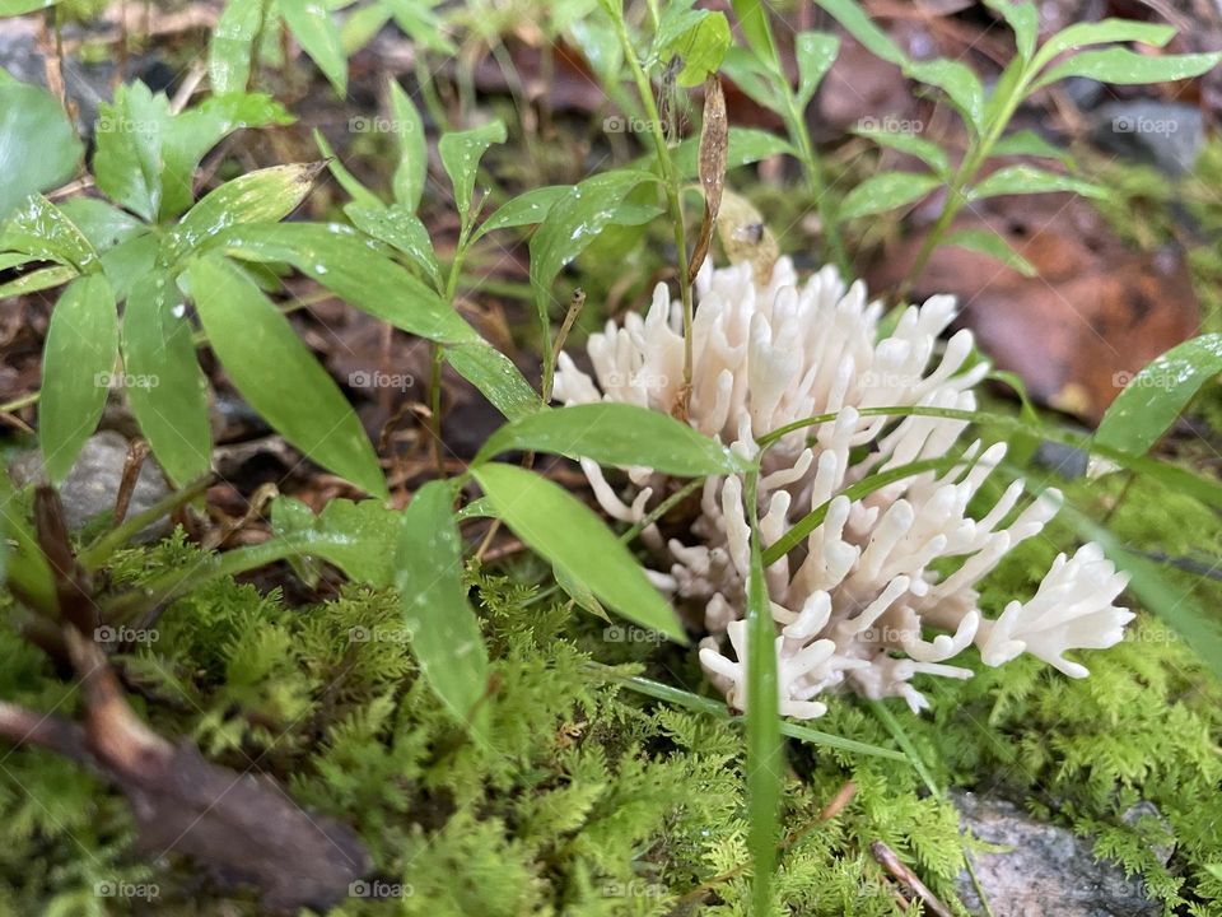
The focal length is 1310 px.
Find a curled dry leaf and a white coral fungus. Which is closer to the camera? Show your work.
Curled dry leaf: at (710, 168), depth ≈ 20.2 cm
White coral fungus: at (861, 544), depth ≈ 22.6 cm
Comparison: 20.2 < 22.6
Answer: curled dry leaf
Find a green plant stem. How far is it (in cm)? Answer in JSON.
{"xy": [670, 190], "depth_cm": 20.4}
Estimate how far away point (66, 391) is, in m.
0.170
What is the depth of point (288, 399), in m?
0.159
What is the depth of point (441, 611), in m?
0.154
